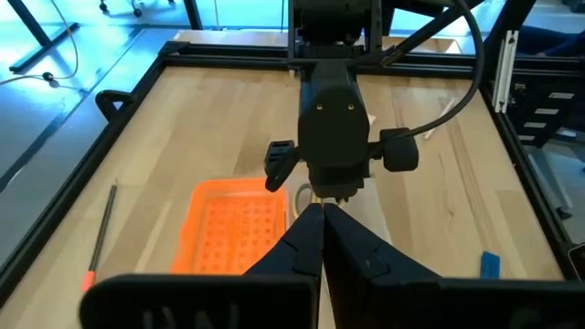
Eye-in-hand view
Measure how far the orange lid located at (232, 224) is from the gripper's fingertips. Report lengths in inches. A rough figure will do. 13
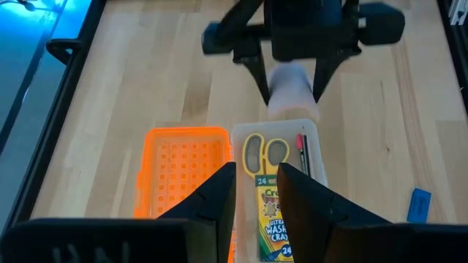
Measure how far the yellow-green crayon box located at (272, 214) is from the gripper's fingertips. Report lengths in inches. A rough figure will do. 9
